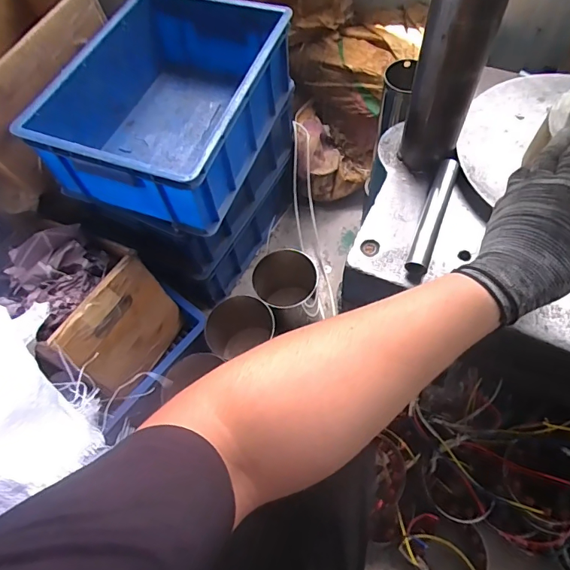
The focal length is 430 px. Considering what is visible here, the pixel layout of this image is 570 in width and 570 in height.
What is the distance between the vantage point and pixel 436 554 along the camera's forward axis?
2.418 ft

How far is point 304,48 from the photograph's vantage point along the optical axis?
37.59 inches

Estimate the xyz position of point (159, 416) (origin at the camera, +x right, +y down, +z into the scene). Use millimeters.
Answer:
(-86, 90, 299)

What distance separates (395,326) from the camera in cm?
32.5

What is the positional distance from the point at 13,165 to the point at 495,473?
0.918 metres

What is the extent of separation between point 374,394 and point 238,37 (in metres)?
0.732

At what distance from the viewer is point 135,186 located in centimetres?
62.3

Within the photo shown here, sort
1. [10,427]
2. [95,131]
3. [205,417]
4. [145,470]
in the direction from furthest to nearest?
[95,131] → [10,427] → [205,417] → [145,470]

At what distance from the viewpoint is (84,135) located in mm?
753

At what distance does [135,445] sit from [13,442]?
294 millimetres

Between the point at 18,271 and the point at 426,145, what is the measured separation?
2.179 feet

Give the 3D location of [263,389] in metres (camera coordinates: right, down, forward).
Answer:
(-0.014, 0.071, 0.297)

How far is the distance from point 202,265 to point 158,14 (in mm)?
488

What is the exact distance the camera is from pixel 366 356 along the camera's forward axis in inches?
12.30

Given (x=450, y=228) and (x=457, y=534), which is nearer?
(x=450, y=228)

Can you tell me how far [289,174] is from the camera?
0.994m

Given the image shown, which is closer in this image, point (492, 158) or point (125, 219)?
point (492, 158)

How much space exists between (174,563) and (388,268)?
0.339 m

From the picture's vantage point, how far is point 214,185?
2.118ft

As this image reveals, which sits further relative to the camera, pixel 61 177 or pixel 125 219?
pixel 125 219

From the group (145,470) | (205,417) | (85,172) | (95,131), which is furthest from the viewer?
(95,131)

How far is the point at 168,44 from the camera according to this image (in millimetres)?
861

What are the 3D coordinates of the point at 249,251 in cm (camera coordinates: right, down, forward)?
(-8.2, -7.8, 99.0)
